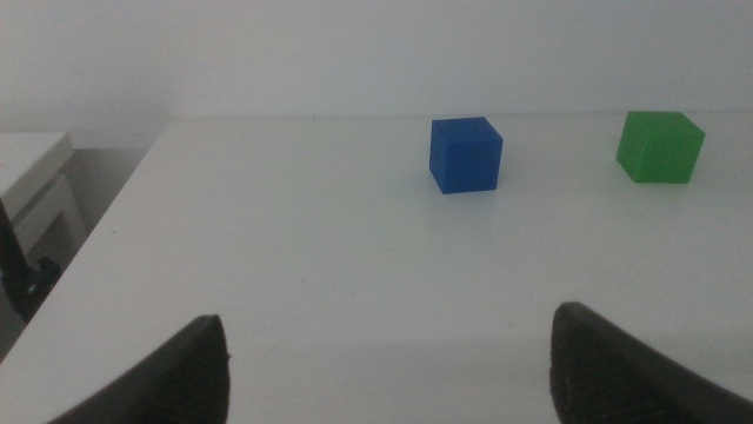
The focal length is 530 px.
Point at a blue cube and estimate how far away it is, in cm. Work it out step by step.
Location: (466, 153)
Edges: (464, 118), (468, 192)
Apparent span = √((468 - 464)² + (192 - 118)²) = 74 px
Actual span ≈ 7.0 cm
Distance from the camera = focal length × actual span / apparent span = 530 × 7.0 / 74 = 50.1 cm
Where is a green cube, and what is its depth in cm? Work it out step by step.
Location: (661, 146)
Edges: (659, 182), (662, 112)
Apparent span = √((662 - 659)² + (182 - 112)²) = 70 px
Actual span ≈ 6.7 cm
Distance from the camera = focal length × actual span / apparent span = 530 × 6.7 / 70 = 50.7 cm
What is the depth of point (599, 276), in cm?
38.4
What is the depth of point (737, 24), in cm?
59.8
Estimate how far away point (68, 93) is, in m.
0.60
